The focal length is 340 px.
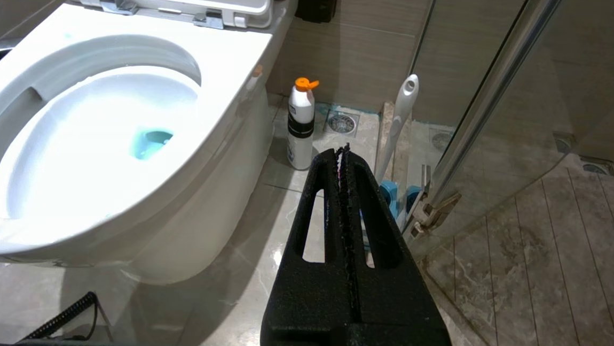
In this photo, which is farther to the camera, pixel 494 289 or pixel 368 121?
pixel 368 121

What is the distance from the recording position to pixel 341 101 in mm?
1114

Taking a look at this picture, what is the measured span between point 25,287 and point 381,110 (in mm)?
1026

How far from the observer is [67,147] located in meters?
0.584

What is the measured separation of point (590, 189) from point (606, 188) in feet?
0.162

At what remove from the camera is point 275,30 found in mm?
625

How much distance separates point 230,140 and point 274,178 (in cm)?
36.4

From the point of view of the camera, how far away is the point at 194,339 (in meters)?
0.670

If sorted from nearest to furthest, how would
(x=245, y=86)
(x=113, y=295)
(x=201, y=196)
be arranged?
(x=245, y=86) < (x=201, y=196) < (x=113, y=295)

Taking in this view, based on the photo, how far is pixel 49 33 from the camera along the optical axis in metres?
0.585

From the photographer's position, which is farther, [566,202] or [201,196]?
[566,202]

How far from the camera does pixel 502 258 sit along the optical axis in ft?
2.626

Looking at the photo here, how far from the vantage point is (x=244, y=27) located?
2.025 ft

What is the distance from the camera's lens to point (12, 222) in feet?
1.186

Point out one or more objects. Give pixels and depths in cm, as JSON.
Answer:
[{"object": "white bottle", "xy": [300, 128], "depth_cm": 82.4}, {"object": "toilet bowl", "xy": [120, 82], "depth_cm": 64.3}]

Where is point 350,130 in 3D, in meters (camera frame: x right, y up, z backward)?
(0.130, 0.130, -1.062)

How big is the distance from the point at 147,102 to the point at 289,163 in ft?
1.340

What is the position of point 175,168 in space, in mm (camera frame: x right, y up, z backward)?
(-165, 6, -427)
